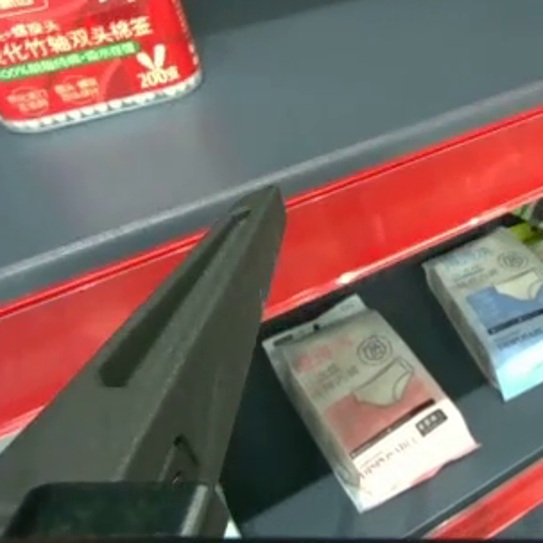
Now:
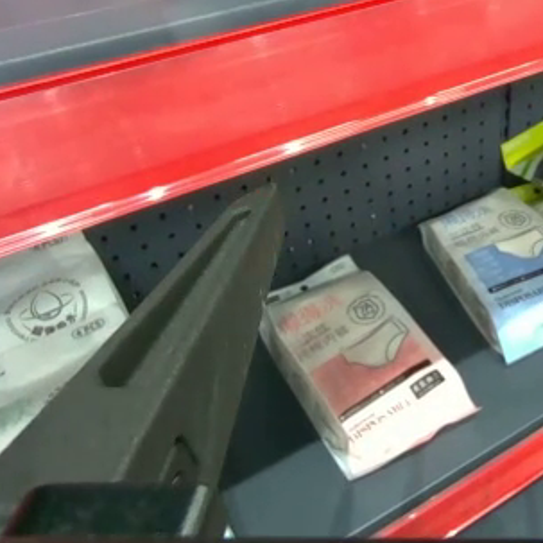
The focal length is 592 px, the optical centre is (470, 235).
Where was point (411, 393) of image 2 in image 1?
[416, 431]
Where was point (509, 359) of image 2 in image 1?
[507, 396]
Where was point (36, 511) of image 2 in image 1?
on the gripper
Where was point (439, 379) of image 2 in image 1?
[442, 417]
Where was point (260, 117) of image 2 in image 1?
[302, 259]
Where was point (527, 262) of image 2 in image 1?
[524, 304]
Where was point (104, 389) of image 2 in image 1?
on the gripper
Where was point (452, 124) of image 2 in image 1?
hidden
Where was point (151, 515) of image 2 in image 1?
on the gripper
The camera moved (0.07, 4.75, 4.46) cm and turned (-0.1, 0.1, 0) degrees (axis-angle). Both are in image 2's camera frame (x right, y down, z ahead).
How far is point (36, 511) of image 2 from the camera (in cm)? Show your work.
Match in image 1: it moves with the camera, so can't triangulate
Estimated depth ≈ 6.3 cm
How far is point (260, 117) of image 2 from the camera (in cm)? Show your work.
Match in image 1: (302, 259)
Lens distortion: small
With the camera's turn undone = (302, 259) rotated by (0.1, -0.1, 0) degrees = (301, 258)
Disparity in y = 258 − 117 = 141 px
Pixels from centre = 258 − 235 = 23 px
Depth = (focal length × move down − pixels from centre × move ahead) / disparity = (592 × 4.75 − 23 × 4.46) / 141 = (2812 − 102.58) / 141 = 2709.42 / 141 = 19.2 cm
